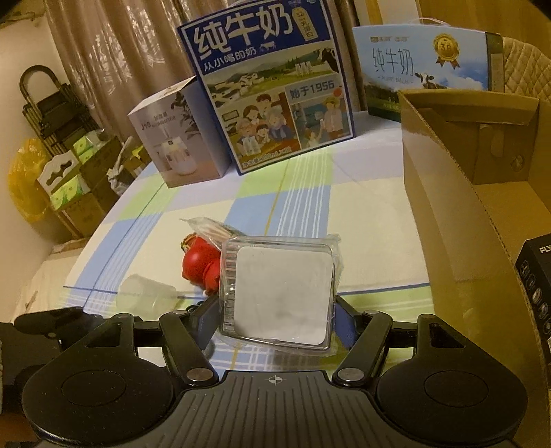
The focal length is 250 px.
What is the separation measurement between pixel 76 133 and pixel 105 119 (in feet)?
0.795

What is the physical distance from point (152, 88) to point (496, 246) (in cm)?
173.5

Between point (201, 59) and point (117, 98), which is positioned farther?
point (117, 98)

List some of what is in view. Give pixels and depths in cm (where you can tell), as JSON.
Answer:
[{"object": "open cardboard box", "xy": [448, 207], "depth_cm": 13.1}, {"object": "clear plastic packet", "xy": [279, 293]}]

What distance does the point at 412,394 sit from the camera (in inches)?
1.81

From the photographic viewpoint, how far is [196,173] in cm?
45.9

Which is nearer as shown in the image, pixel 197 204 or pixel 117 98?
pixel 197 204

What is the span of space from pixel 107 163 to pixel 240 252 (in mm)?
1291

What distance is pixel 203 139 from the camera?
40.2 centimetres

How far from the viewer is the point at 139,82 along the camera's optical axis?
1.230m

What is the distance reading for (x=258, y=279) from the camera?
13.0 cm

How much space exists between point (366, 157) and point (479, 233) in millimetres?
317

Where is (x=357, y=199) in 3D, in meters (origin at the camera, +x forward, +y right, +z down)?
(0.313, 0.105, -0.049)

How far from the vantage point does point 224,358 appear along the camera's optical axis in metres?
0.215

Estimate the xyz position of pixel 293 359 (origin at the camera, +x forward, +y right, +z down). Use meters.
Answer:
(0.197, 0.015, 0.100)

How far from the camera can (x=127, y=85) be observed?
48.47 inches

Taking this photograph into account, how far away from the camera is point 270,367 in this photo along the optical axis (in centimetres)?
19.7

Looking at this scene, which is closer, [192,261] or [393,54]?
[192,261]
